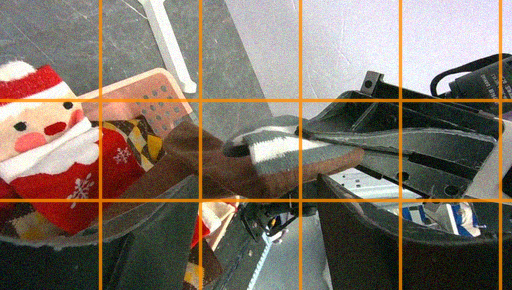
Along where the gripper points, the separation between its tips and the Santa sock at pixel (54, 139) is 4.4 cm.
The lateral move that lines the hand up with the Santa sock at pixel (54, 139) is 14.9 cm to the left.
